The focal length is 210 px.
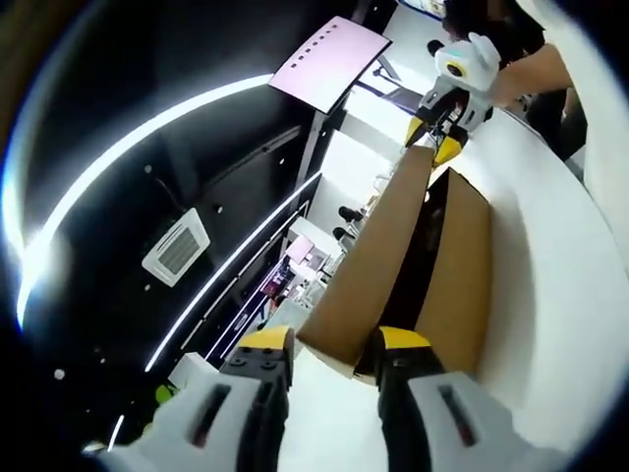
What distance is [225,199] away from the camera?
9.773 feet

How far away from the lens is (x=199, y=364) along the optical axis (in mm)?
3474

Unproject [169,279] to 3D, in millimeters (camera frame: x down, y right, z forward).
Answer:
(552, -2145, 2113)

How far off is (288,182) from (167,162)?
133.08 inches

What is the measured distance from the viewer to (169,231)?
5.852 ft

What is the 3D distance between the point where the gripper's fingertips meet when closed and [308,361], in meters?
0.734

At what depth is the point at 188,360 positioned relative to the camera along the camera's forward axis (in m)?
3.325

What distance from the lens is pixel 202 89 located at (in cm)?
137.2

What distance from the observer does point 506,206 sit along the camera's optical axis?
0.210 meters

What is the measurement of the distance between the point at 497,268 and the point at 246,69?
2.722m

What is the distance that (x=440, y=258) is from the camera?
15.9 centimetres

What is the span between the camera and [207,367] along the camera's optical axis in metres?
3.597

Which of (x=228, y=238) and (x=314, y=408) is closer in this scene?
(x=314, y=408)

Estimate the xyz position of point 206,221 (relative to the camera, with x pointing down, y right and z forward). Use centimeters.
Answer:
(-25.9, -191.3, 280.5)

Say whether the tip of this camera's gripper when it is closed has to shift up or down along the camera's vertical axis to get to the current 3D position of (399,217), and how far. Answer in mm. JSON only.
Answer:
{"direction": "up", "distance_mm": 68}

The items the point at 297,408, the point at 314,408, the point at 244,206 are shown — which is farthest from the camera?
the point at 244,206

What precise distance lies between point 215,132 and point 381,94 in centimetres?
214.7

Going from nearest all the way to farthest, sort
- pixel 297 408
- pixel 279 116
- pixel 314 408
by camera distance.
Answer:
pixel 314 408
pixel 297 408
pixel 279 116

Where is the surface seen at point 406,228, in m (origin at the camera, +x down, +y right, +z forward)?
(-0.008, 0.064, 0.166)

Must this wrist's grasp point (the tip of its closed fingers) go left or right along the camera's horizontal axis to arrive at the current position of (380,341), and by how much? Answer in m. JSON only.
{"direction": "right", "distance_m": 0.030}

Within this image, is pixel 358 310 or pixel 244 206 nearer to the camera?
pixel 358 310

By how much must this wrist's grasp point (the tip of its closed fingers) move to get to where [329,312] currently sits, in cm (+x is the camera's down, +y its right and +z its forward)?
(-0.7, 0.2, -0.7)

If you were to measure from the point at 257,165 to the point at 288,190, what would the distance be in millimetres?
1840

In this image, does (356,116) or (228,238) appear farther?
(356,116)

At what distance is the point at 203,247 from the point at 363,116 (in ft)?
14.744

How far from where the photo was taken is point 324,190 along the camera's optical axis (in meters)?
6.005

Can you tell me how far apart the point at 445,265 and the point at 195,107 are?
78.88 inches
